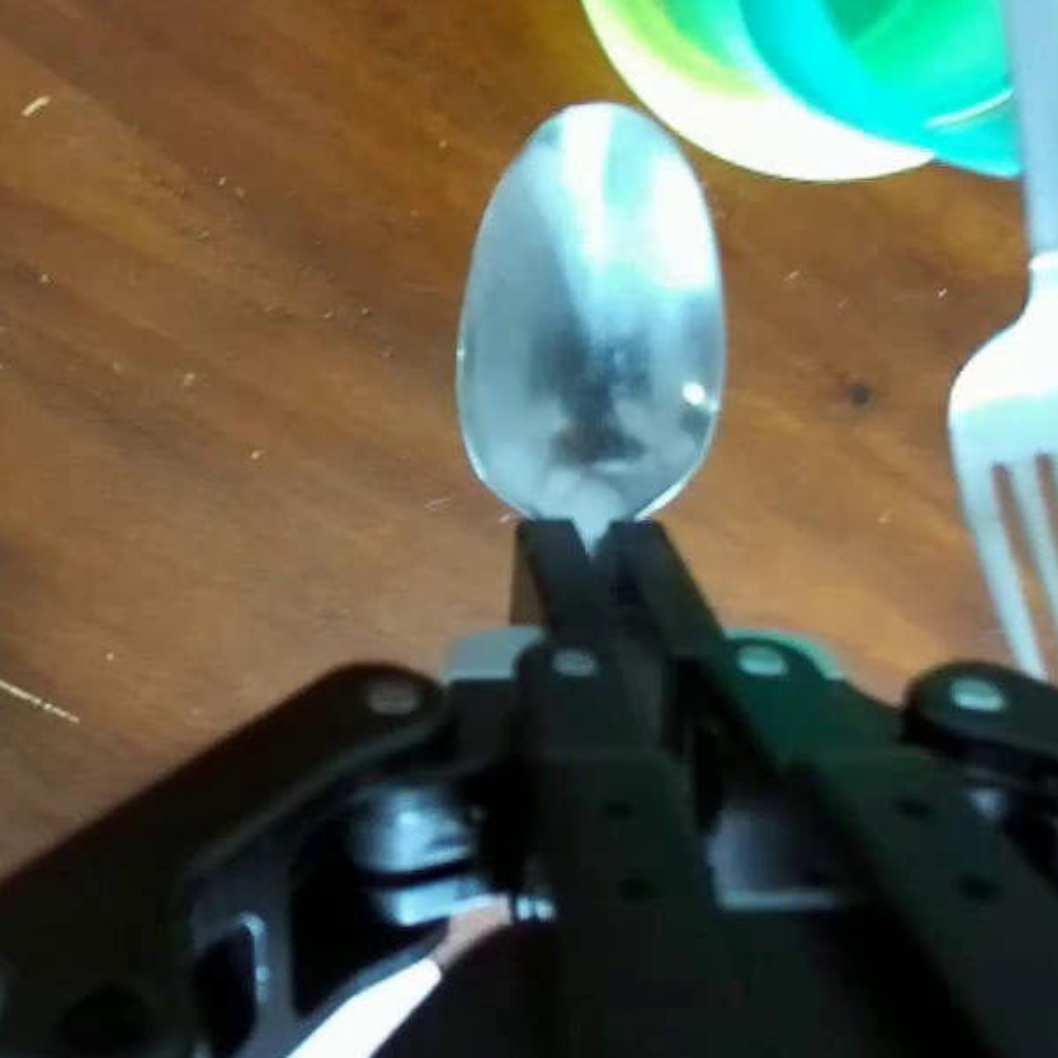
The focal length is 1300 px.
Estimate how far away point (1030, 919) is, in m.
0.085
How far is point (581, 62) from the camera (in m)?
0.321
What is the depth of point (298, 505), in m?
0.354
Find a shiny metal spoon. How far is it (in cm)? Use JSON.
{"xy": [595, 315], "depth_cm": 16.5}
